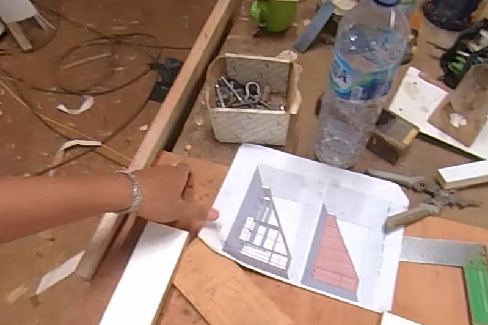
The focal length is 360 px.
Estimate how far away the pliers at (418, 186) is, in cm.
60.3
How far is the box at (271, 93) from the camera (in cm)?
63.3
